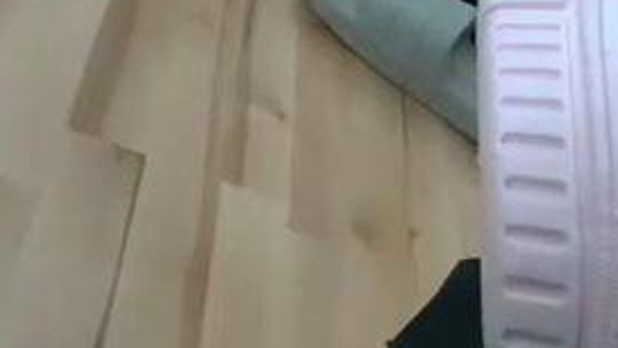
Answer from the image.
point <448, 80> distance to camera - 596 millimeters
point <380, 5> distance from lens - 595 millimeters
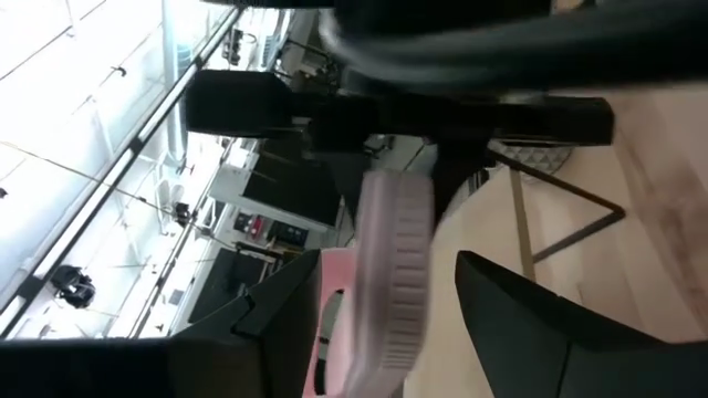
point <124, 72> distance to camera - 3470 millimeters
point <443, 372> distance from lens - 338 millimeters
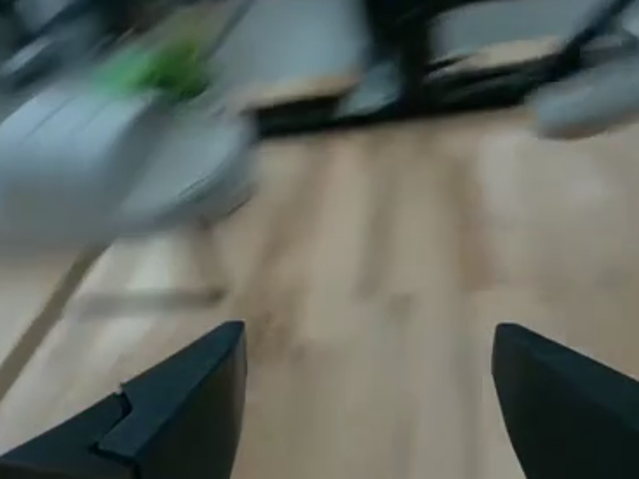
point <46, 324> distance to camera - 283 millimeters
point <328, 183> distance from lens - 591 millimeters
